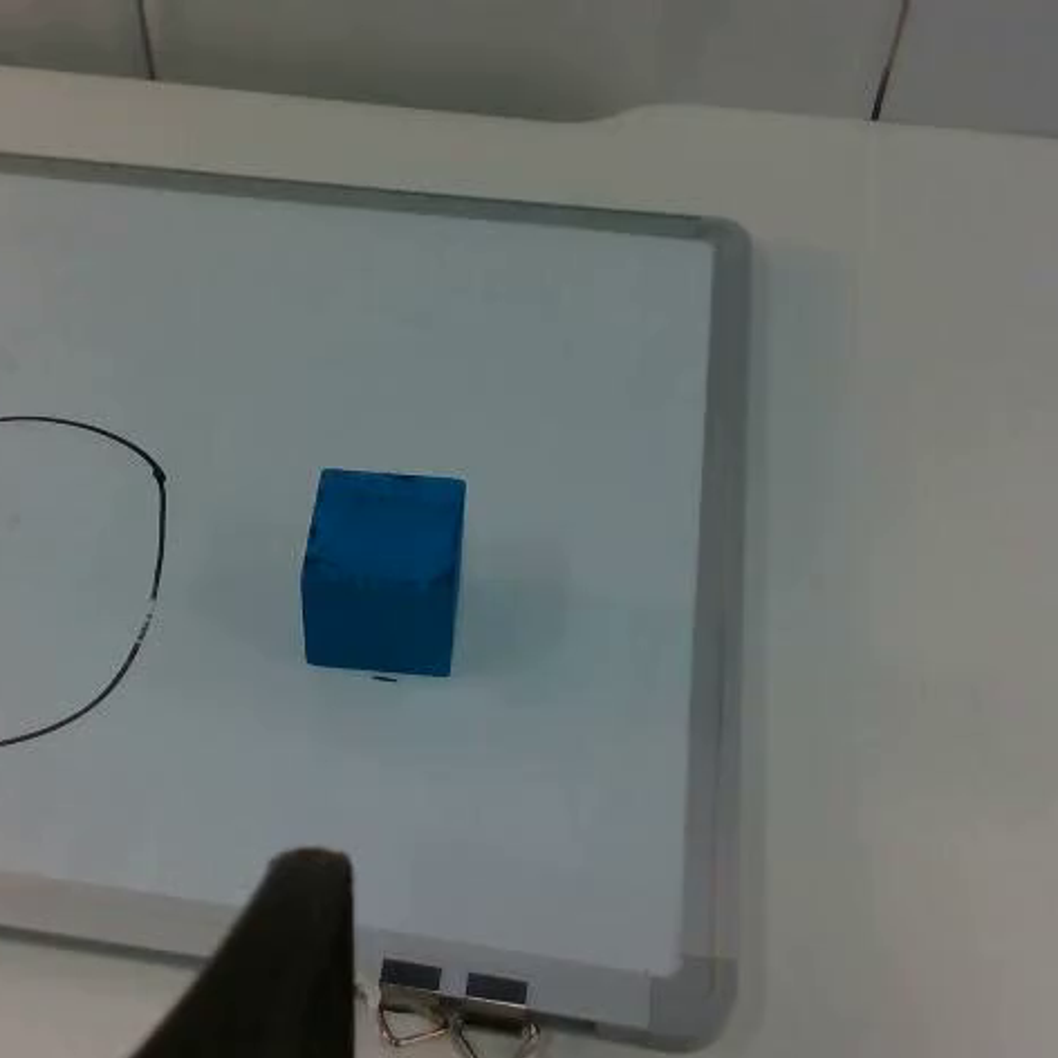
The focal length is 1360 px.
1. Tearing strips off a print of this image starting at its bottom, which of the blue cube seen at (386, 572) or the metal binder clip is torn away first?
The metal binder clip
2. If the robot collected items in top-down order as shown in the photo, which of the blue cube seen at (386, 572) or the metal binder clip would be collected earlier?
The blue cube
